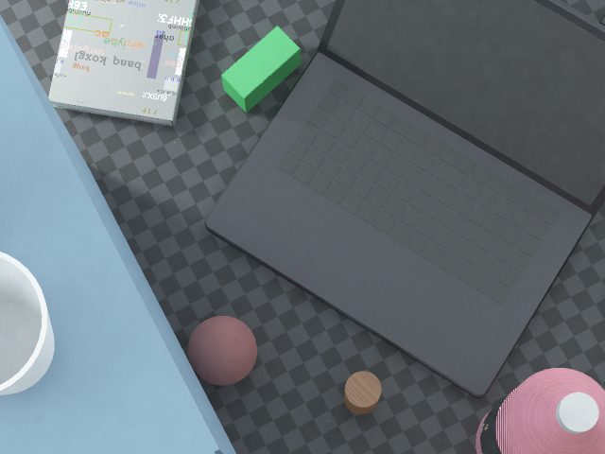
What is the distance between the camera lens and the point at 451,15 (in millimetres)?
1350

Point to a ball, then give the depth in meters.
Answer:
(222, 350), 1.338 meters

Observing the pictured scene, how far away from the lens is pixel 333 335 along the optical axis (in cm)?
140.7

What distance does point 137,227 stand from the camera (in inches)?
56.44

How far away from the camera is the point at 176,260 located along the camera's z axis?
1.43m

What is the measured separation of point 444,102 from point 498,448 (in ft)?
1.21

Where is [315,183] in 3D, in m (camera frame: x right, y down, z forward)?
(0.013, -0.044, 1.429)

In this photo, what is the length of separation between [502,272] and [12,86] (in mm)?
644

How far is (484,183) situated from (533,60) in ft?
0.49

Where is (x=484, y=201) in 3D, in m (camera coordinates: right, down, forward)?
(0.182, -0.025, 1.423)

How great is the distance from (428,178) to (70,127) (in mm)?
369

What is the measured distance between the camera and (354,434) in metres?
1.39

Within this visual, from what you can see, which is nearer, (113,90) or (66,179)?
(66,179)

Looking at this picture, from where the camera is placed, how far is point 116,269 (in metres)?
0.88

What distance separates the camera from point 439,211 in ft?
4.66

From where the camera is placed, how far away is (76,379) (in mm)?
864

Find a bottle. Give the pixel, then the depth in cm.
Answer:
[546,417], 110.9 cm

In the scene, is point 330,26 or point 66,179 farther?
point 330,26
